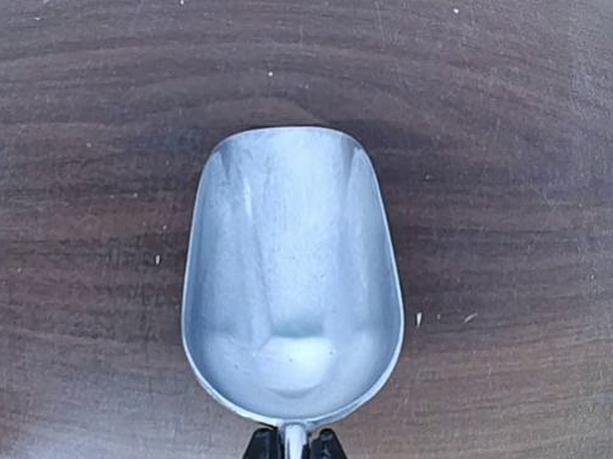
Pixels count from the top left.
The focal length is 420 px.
hey which is further back, the spot at pixel [5, 129] or the spot at pixel [289, 340]
spot at pixel [5, 129]
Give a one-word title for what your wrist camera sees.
Scoop
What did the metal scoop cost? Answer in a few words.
Can't tell from the photo.
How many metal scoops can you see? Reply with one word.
One
Which is closer: the table located at [528, 79], the empty scoop located at [292, 275]?
empty scoop
